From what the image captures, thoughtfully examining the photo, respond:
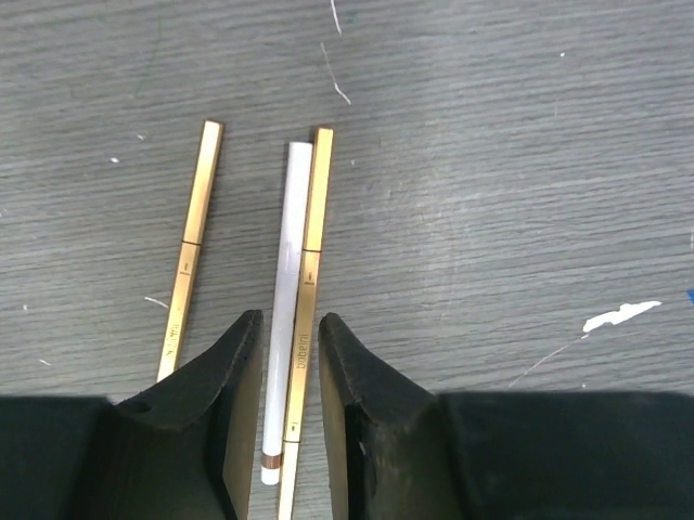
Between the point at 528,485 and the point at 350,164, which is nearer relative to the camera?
the point at 528,485

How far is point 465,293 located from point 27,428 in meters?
0.157

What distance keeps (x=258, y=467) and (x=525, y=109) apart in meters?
0.162

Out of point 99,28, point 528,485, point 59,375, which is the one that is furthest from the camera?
point 59,375

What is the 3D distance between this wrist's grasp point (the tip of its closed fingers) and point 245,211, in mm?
41

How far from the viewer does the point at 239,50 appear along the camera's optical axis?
0.476 feet

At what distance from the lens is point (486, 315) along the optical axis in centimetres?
17.7

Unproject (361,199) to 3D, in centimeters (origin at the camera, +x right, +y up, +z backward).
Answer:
(0.4, 2.0, -16.1)

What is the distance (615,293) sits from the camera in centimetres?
18.1

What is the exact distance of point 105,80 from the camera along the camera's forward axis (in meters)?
0.142

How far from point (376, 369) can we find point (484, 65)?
11.1 cm

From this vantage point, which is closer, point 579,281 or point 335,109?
point 335,109

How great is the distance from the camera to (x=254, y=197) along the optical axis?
156 millimetres

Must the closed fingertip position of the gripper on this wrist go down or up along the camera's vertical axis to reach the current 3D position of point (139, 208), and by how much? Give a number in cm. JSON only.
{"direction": "up", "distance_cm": 3.7}

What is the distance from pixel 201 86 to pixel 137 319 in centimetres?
8.3

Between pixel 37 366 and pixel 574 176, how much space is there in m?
0.202

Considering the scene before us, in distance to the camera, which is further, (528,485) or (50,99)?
(50,99)

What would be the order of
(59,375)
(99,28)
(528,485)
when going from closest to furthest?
(528,485) → (99,28) → (59,375)

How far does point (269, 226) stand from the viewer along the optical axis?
0.522 ft

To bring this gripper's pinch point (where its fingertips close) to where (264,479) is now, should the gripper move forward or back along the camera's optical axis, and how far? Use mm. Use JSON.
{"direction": "forward", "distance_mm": 30}

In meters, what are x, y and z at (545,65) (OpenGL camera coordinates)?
(0.064, 0.063, -0.159)

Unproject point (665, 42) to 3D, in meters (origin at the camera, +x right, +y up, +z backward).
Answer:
(0.102, 0.070, -0.162)

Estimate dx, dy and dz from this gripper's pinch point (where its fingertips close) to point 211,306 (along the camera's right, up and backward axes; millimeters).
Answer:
(-29, 4, -15)

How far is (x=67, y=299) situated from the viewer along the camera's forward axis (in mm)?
156

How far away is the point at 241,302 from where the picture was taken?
0.164 m

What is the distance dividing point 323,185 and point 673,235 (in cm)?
12.7

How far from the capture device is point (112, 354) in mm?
162
